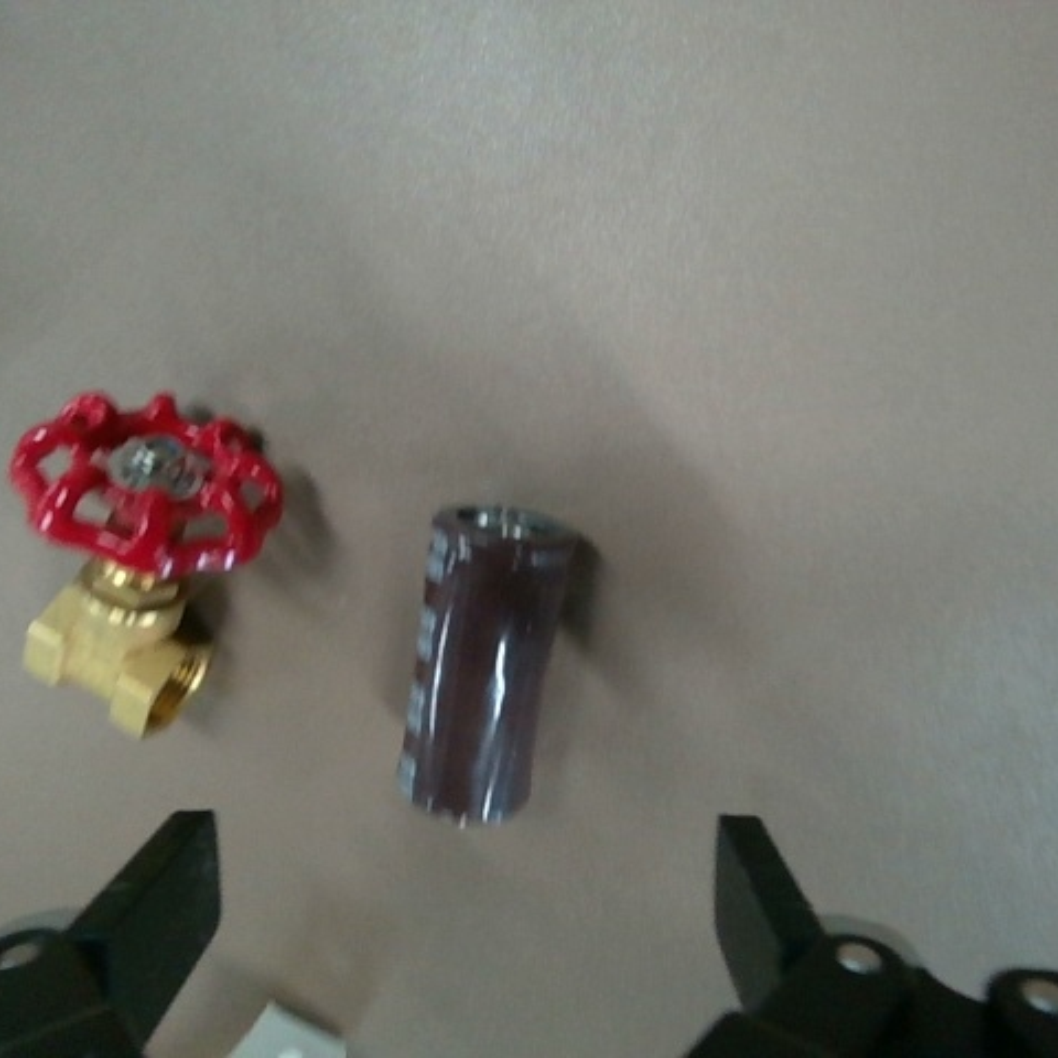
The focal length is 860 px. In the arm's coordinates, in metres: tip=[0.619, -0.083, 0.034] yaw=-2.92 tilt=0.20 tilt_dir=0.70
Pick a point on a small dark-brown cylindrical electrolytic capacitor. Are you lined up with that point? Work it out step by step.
Small dark-brown cylindrical electrolytic capacitor: at (501, 560)
Spot straight below the gripper: (482, 824)
Gap right in the image ≈ 0.006 m
Gap up in the image ≈ 0.057 m
Image right, in the arm's axes = (cos(yaw), sin(yaw)) = (cos(-2.92), sin(-2.92)) = (-0.976, -0.220)
Image up, in the arm's axes = (-sin(yaw), cos(yaw)) = (0.220, -0.976)
Move = gap right × image right + gap up × image up = 0.006 × (-0.976, -0.220) + 0.057 × (0.220, -0.976) = (0.007, -0.057) m
New position = tip + move = (0.619, -0.083) + (0.007, -0.057) = (0.626, -0.140) m
Length of the move = √(0.007² + (-0.057)²) = 0.057 m
Lined up (within 0.02 m)? 0.057 ≥ 0.02, so no
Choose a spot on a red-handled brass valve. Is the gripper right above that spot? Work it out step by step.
Red-handled brass valve: at (164, 494)
Spot straight below the gripper: (482, 824)
Gap right in the image ≈ -0.058 m
Gap up in the image ≈ 0.071 m
Image right, in the arm's axes = (cos(yaw), sin(yaw)) = (cos(-2.92), sin(-2.92)) = (-0.976, -0.220)
Image up, in the arm's axes = (-sin(yaw), cos(yaw)) = (0.220, -0.976)
Move = gap right × image right + gap up × image up = -0.058 × (-0.976, -0.220) + 0.071 × (0.220, -0.976) = (0.072, -0.057) m
New position = tip + move = (0.619, -0.083) + (0.072, -0.057) = (0.691, -0.140) m
Length of the move = √(0.072² + (-0.057)²) = 0.092 m
Lined up (within 0.02 m)? 0.092 ≥ 0.02, so no
